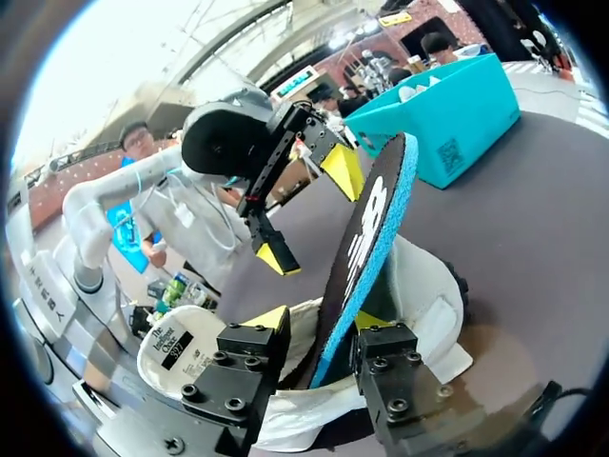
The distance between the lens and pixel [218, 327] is 5 inches.
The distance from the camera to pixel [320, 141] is 5 inches.
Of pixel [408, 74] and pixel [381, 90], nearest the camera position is pixel [408, 74].
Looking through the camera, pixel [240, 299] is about 19 inches away.
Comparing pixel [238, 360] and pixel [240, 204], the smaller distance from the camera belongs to pixel [238, 360].
